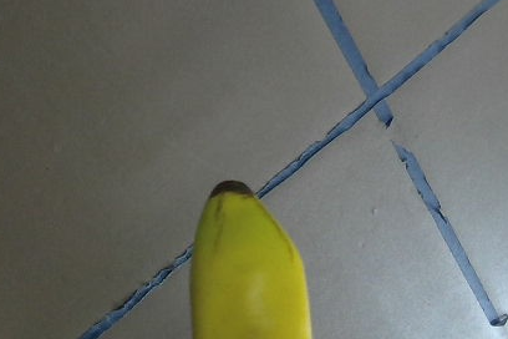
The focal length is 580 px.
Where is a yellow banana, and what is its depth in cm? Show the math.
Location: (257, 293)
Opposite edges: (192, 305), (306, 297)
Apparent size = √((306 - 192)² + (305 - 297)²) = 114 px
Actual size ≈ 3.4 cm
Distance = focal length · actual size / apparent size = 580 · 3.4 / 114 = 17.3 cm
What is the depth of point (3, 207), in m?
0.309
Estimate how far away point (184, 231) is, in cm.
36.1
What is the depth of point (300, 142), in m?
0.370
